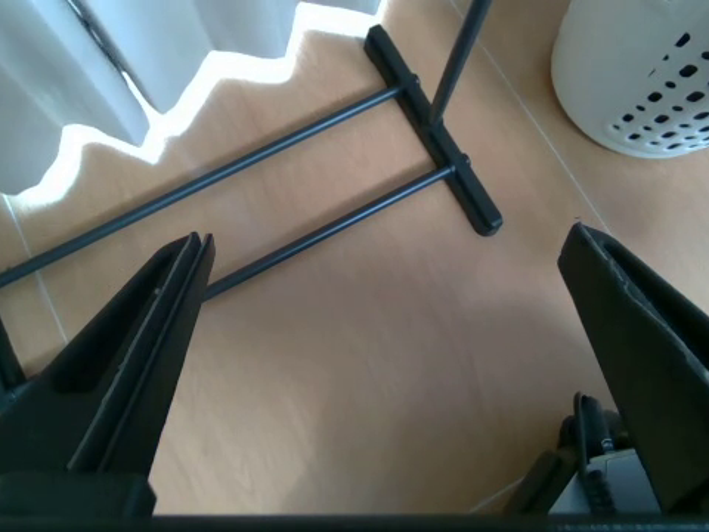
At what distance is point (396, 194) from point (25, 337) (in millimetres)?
608

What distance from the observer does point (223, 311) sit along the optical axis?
2.436 feet

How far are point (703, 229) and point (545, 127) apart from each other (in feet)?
1.02

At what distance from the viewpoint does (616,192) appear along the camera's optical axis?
2.668 ft

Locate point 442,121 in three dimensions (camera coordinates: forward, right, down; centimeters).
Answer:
(78.2, 14.1, -23.3)

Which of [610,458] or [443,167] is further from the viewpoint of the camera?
[443,167]

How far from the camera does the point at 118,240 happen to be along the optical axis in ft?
2.49

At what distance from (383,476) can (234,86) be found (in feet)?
2.21

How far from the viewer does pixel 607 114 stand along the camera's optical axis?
0.75m

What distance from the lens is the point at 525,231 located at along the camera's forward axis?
792 mm

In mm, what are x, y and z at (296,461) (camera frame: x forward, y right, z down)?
(698, -85, 283)

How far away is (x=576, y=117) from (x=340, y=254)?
0.46m

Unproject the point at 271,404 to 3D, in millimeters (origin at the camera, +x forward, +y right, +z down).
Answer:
(715, -124, 204)

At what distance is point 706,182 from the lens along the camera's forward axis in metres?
0.82

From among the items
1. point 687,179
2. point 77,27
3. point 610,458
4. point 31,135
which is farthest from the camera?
point 687,179

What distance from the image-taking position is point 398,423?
0.72 metres

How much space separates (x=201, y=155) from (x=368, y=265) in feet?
1.08

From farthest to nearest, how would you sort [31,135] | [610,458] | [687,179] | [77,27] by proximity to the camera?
1. [687,179]
2. [31,135]
3. [77,27]
4. [610,458]

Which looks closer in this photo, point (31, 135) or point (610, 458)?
point (610, 458)

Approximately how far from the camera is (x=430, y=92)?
0.84m

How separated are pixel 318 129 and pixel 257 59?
17.5 centimetres

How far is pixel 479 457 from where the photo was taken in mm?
712
